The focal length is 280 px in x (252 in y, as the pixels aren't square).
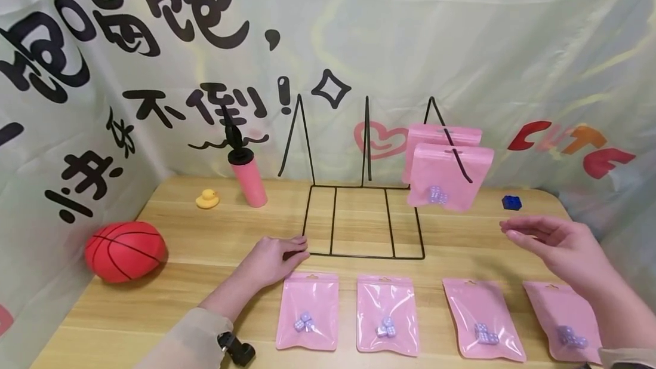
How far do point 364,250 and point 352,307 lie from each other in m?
0.130

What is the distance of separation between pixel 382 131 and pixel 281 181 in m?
0.297

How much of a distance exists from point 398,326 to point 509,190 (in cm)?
46.1

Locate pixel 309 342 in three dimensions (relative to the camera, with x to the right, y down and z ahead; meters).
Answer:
(-0.031, 0.286, 0.447)

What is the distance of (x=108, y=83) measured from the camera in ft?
1.735

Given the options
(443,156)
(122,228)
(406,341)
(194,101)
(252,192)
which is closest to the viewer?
(443,156)

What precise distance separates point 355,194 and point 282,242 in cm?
24.7

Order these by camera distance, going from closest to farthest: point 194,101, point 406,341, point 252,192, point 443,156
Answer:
point 443,156 < point 406,341 < point 194,101 < point 252,192

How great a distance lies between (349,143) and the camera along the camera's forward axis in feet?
1.995

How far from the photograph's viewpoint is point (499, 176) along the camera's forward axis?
0.647 metres

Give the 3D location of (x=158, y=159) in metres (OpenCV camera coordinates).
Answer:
(-0.416, -0.067, 0.697)

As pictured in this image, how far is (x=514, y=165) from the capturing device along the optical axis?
61.4 centimetres

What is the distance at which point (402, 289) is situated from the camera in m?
0.505

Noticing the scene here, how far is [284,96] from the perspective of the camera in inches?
20.70

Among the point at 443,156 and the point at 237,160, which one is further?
the point at 237,160

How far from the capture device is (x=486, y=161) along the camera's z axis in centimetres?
38.5

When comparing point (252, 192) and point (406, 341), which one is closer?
point (406, 341)

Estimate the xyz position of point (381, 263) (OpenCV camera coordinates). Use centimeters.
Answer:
(10.7, 17.6, 55.6)

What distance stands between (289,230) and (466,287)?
1.224 ft

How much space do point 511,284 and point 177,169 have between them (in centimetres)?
80.6

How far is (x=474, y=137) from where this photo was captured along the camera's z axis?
1.355 ft

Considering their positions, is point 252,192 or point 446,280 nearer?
point 446,280

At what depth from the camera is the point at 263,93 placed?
0.517 metres
